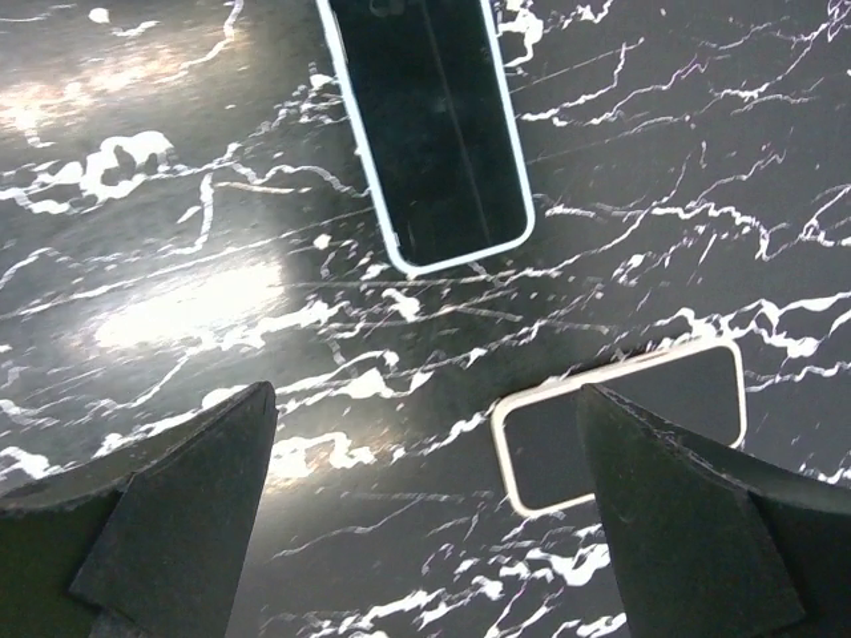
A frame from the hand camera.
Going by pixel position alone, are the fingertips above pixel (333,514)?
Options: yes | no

yes

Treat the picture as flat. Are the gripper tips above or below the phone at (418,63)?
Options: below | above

below

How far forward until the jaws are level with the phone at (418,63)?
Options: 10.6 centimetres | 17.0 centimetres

17.0 centimetres

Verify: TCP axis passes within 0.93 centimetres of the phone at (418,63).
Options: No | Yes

No

